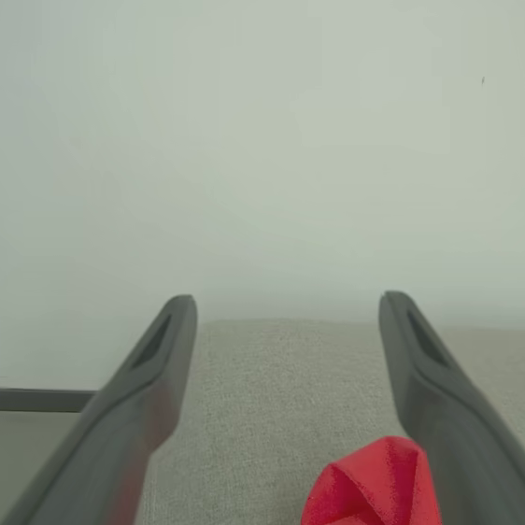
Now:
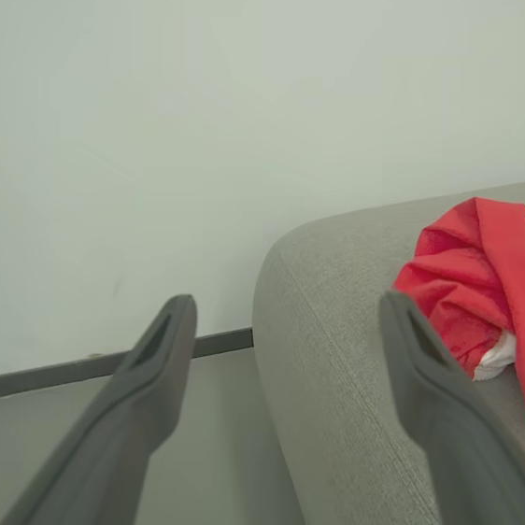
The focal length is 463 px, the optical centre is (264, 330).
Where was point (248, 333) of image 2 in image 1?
hidden
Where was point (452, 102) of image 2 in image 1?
[436, 209]
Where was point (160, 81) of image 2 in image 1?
[81, 87]
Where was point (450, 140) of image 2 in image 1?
[423, 250]
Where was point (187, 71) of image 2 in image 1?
[119, 84]
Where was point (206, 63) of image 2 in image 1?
[147, 81]
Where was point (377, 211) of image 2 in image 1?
[304, 339]
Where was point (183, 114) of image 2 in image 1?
[105, 135]
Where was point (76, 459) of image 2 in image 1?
on the gripper
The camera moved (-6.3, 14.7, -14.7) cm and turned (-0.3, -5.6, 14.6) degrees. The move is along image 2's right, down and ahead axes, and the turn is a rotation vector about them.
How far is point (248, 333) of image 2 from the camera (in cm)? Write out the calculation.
Match in image 1: hidden, so can't triangulate
Estimated depth ~ 96.6 cm
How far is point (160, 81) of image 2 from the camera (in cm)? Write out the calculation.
Match in image 1: (81, 87)
Lens distortion: small
Corrected for the turn = (81, 87) rotated by (0.3, 5.6, -14.6) degrees = (78, 140)
Parallax in x = 78 - 160 = -82 px
Pixels from centre = 78 - 264 = -186 px
Depth = (focal length * move right - pixels from centre * move ahead) / parallax = (463 * (-6.3) - (-186) * (-14.7)) / (-82) = (-2916.9 - 2734.2) / (-82) = -5651.1 / (-82) = 68.9 cm
